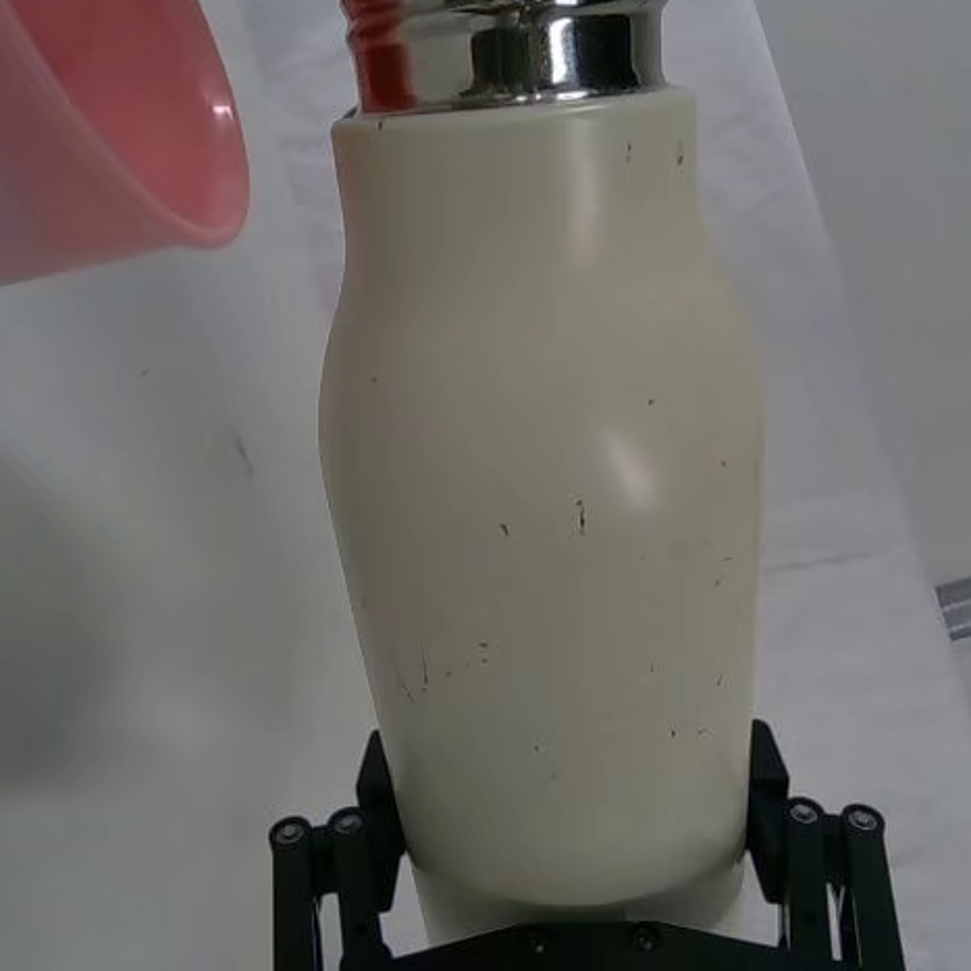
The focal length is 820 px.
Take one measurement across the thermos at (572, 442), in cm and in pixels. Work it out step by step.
Real size ≈ 6.3 cm
Edges: (321, 442), (762, 442)
Size in the image = 762 - 321 = 441 px
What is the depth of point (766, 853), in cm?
14.6
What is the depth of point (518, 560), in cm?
10.8
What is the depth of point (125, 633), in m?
0.204
